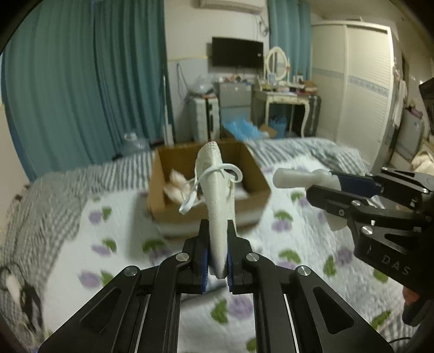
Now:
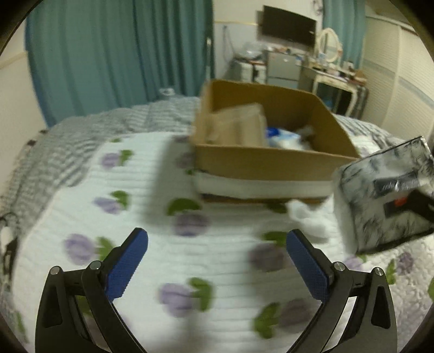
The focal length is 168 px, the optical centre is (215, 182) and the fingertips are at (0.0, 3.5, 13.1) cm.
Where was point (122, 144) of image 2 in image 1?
[101, 202]
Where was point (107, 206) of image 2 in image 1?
[101, 250]
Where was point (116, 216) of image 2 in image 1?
[108, 256]
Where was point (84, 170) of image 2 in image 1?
[77, 225]
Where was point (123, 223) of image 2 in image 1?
[114, 260]
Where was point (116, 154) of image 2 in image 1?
[98, 211]
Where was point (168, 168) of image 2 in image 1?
[139, 218]
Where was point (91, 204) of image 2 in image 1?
[89, 250]
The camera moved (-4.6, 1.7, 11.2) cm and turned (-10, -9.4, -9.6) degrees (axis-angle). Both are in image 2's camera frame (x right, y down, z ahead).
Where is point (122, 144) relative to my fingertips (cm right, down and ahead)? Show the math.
Match in image 1: (101, 202)
Lens distortion: too large to triangulate
Depth by eye ≈ 28.6 cm
Right of the camera ≈ -18.1 cm
Down from the camera ≈ -7.4 cm
Offset = (right, down, depth) − fingertips = (-18.1, -7.4, 28.6) − (0.0, 3.5, 13.1) = (-18.1, -10.9, 15.5) cm
Between the fingers? no
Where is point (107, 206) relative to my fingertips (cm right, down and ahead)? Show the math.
Match in image 1: (101, 250)
Lens distortion: too large to triangulate
Depth by eye ≈ 20.5 cm
Right of the camera ≈ -15.6 cm
Down from the camera ≈ 3.5 cm
Offset = (right, down, depth) − fingertips = (-15.6, 3.5, 20.5) − (0.0, 3.5, 13.1) = (-15.6, 0.0, 7.4) cm
Between the fingers? no
